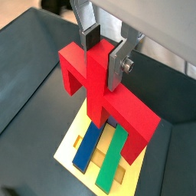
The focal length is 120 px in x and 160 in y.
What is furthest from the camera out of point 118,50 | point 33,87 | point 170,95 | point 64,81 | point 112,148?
point 33,87

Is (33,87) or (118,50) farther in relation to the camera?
(33,87)

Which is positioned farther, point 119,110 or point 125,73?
point 125,73

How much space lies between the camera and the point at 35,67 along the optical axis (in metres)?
0.511

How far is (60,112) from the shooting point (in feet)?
1.537

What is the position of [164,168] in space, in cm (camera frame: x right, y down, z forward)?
(22.0, 17.0, 38.1)

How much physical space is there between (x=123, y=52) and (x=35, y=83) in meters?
0.486

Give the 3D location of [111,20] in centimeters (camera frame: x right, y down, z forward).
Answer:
(6.7, -25.0, 51.1)

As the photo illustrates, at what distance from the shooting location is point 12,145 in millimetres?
414

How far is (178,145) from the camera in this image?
38.1 cm

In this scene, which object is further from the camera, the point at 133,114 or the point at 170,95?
the point at 170,95

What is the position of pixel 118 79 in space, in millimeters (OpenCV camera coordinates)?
(26, -16, 136)

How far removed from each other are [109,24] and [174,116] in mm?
382

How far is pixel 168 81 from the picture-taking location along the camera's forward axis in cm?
38.0

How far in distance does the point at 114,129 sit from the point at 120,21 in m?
0.336

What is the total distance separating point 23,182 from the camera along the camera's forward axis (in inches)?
14.39

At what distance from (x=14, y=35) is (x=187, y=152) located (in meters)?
0.683

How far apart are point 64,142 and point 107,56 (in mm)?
289

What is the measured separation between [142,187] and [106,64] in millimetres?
351

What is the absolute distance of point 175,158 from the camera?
0.366 metres

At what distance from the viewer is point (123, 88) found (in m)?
0.157

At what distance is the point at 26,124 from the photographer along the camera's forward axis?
44.7 cm

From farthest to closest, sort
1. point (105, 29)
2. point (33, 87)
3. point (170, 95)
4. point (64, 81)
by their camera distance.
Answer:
point (105, 29) → point (33, 87) → point (170, 95) → point (64, 81)
